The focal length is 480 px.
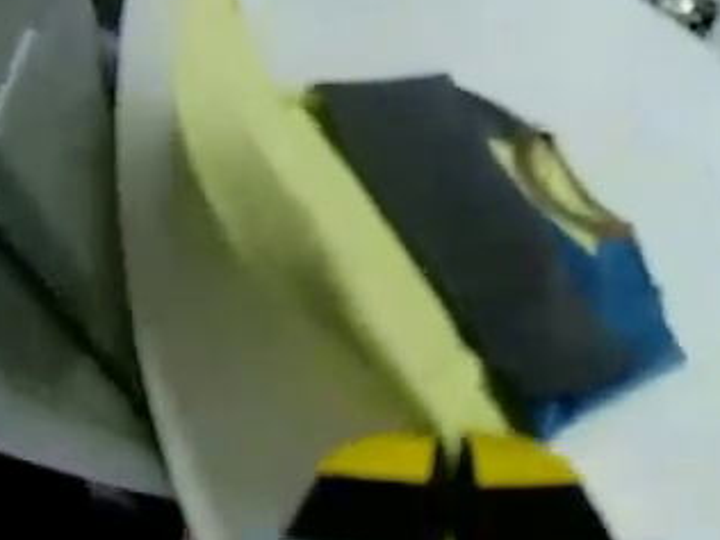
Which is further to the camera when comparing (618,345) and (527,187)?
(527,187)

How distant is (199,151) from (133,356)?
0.132m

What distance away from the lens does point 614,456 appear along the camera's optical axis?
23.7 cm

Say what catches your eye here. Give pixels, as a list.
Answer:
- yellow garment [295,203]

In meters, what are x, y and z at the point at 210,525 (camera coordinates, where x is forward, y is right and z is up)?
(0.195, -0.073, -0.120)

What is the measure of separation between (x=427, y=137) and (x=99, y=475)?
1.085ft

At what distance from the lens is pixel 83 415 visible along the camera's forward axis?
0.587ft

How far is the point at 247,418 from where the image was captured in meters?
0.230

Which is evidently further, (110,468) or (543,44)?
(543,44)

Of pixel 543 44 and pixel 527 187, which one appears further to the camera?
pixel 543 44

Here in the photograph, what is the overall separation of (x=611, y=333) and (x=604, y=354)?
19mm

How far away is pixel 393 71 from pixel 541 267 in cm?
25.9

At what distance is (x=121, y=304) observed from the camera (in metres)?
0.266

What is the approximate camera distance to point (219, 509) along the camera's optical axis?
7.87 inches

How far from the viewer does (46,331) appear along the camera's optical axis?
18.6 centimetres

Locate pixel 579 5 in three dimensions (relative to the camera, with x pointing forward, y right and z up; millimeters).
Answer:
(745, 412, 505)

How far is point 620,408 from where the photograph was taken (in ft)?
0.843

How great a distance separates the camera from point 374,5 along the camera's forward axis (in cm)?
55.3
